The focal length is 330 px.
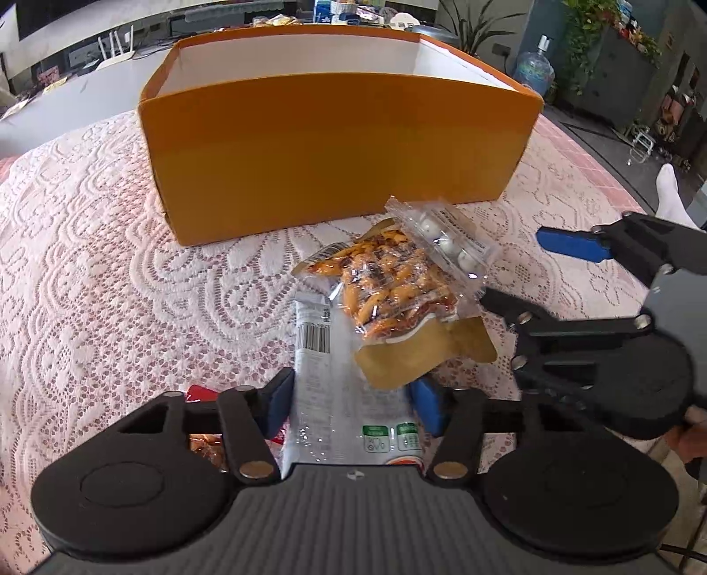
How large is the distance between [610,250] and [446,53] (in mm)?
287

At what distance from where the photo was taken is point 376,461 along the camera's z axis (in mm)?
122

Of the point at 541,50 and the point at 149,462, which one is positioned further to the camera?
the point at 541,50

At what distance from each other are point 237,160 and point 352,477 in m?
0.18

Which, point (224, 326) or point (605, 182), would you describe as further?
point (605, 182)

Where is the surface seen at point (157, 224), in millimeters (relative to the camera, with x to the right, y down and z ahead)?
(-161, -58, 229)

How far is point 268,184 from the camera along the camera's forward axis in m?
0.20

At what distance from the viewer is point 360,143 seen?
0.653 feet

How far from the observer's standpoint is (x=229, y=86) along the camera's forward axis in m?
0.14

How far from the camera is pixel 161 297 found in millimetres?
193

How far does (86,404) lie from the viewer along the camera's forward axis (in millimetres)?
142

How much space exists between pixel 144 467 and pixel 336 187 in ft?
0.68

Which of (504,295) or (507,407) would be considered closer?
(507,407)

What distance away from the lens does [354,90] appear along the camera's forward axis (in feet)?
0.54

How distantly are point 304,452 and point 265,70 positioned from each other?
0.37 m

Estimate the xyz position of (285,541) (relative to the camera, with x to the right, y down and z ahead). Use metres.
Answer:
(-0.012, 0.042, 0.044)

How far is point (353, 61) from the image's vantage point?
32.4 cm

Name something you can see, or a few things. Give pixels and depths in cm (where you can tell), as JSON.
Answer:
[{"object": "lace tablecloth", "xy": [111, 288]}, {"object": "silver-white snack packet", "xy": [349, 398], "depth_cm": 14.1}, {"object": "orange box", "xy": [336, 151], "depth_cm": 19.8}]
